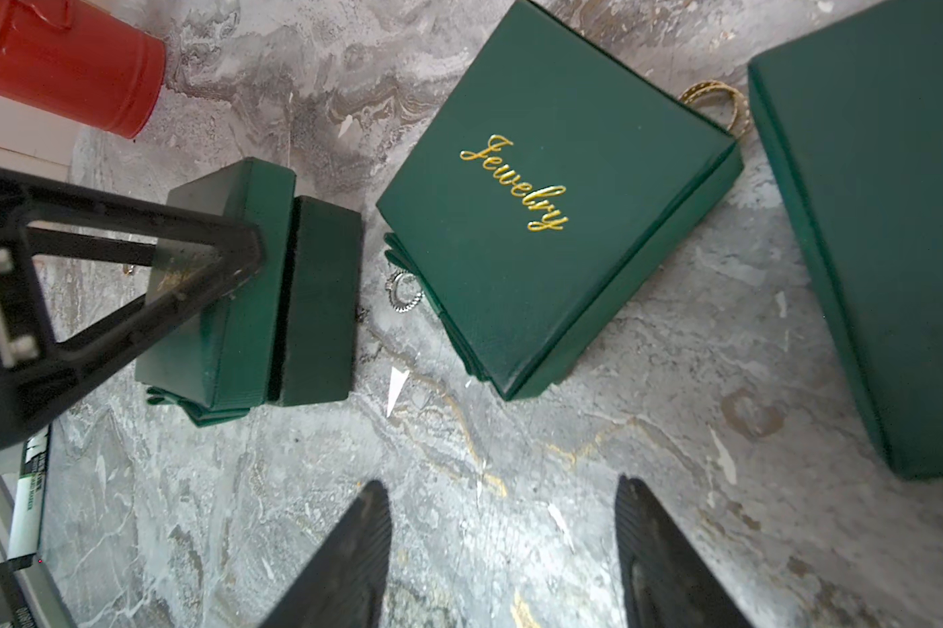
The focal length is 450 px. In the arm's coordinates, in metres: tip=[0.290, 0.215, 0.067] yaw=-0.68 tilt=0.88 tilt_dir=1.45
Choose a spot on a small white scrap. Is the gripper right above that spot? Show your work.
Small white scrap: pixel (396, 376)
Going straight down, the gripper lands at: (607, 463)
Gap right in the image ≈ -0.092 m
Gap up in the image ≈ 0.023 m
Image right, in the arm's axes = (cos(yaw), sin(yaw)) = (cos(-0.68), sin(-0.68)) = (0.778, -0.629)
Image up, in the arm's axes = (-sin(yaw), cos(yaw)) = (0.629, 0.778)
Move = gap right * image right + gap up * image up = -0.092 * (0.778, -0.629) + 0.023 * (0.629, 0.778) = (-0.057, 0.076) m
Goal = tip + move = (0.290, 0.215) + (-0.057, 0.076) = (0.233, 0.291) m
Length of the move = sqrt((-0.057)^2 + 0.076^2) = 0.095 m
Lined up (within 0.02 m)? 0.095 >= 0.02, so no
